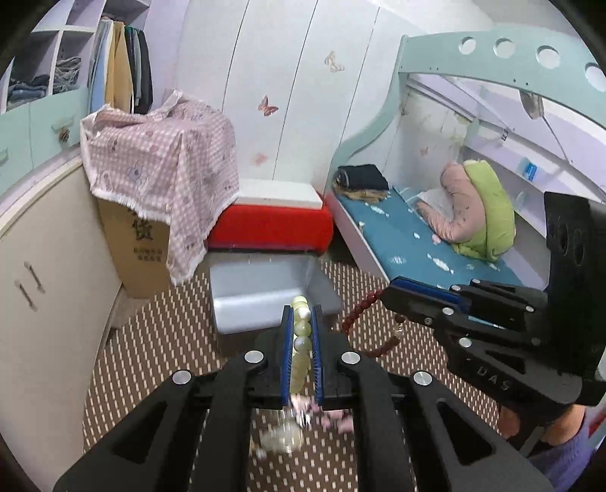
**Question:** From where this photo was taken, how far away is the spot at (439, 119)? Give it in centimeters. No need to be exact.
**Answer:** around 141 centimeters

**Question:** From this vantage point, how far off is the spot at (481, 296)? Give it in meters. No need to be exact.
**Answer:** around 0.13 meters

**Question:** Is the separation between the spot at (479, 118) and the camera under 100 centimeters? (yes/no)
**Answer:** no

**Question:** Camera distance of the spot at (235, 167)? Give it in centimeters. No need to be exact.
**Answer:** around 128 centimeters

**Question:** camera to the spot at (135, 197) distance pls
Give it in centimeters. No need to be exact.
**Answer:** around 66 centimeters

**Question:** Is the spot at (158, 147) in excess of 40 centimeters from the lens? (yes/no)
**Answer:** yes

